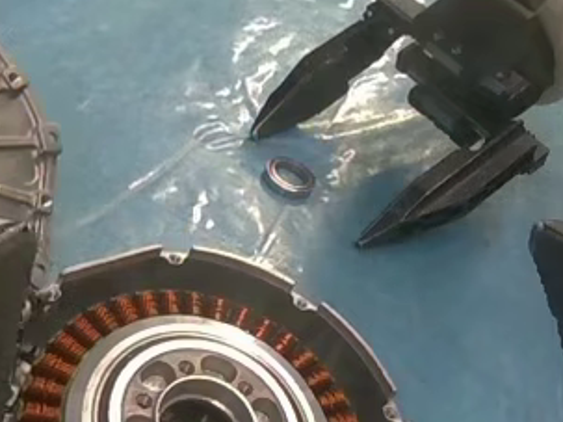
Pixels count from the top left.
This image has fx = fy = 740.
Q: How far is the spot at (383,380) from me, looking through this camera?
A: 0.181 meters
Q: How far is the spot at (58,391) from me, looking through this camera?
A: 0.151 meters
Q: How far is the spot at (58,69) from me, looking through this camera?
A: 0.294 meters
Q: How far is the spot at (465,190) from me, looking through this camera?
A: 0.290 meters
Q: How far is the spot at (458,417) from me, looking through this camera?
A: 0.237 meters
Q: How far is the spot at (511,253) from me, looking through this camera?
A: 0.318 meters
